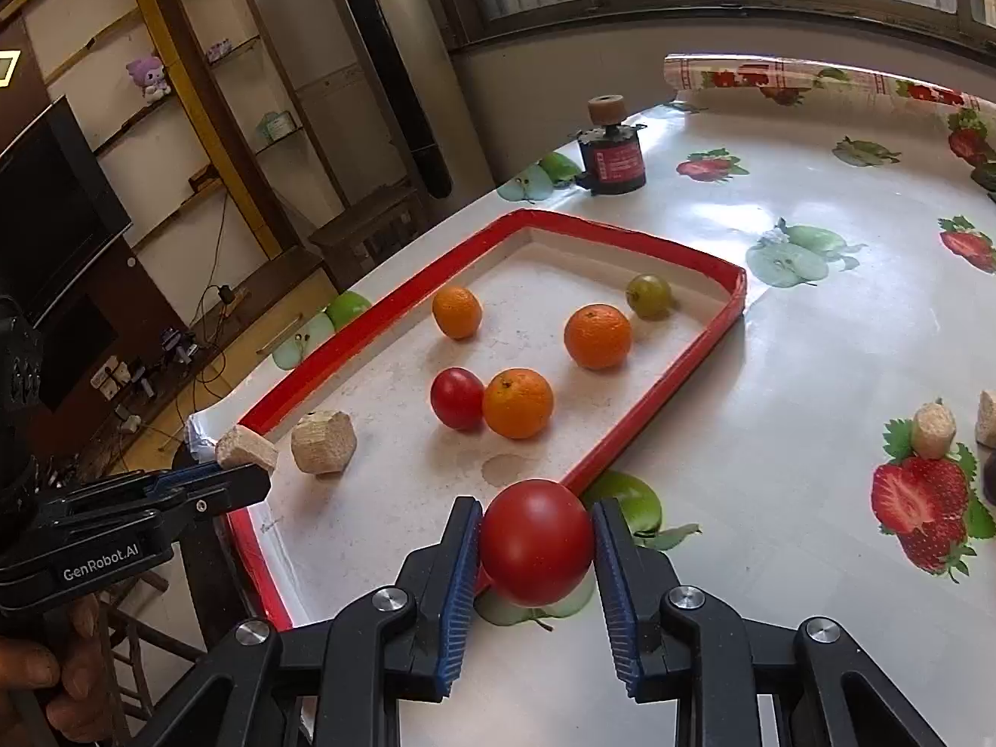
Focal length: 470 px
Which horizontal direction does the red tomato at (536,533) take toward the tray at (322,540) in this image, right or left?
left
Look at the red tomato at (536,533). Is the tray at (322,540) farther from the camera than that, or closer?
farther
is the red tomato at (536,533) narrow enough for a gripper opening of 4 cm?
Yes.
